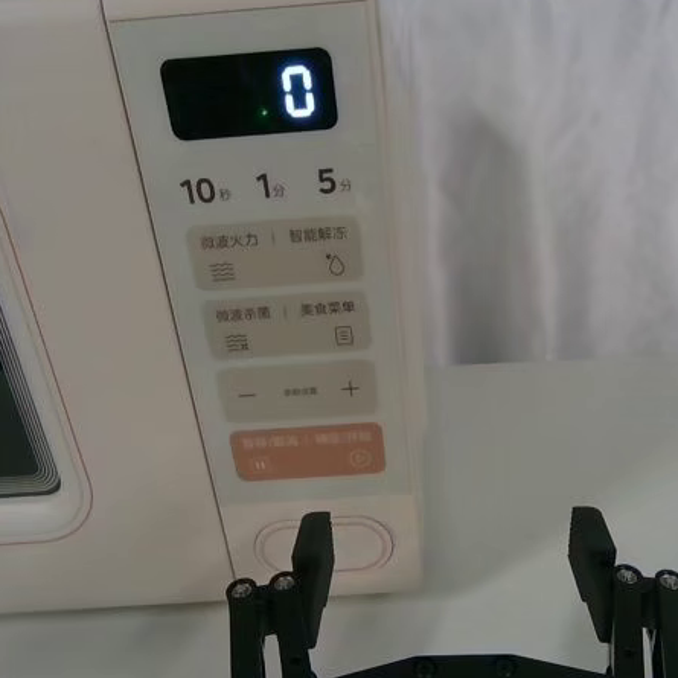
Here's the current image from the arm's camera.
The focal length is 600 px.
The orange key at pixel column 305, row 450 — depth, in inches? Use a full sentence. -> The distance between the lens and the orange key at pixel column 305, row 450 is 9.2 in.
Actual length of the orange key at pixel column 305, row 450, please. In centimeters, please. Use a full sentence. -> The physical length of the orange key at pixel column 305, row 450 comes to roughly 6.0 cm.
